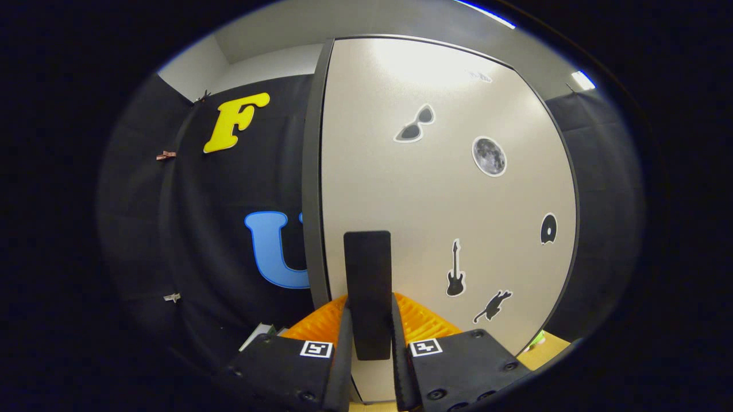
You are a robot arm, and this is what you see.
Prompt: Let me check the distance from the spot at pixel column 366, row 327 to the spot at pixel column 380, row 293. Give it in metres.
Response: About 0.034 meters

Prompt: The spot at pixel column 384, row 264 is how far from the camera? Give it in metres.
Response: About 0.111 meters

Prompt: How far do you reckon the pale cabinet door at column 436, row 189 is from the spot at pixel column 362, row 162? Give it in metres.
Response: About 0.067 meters

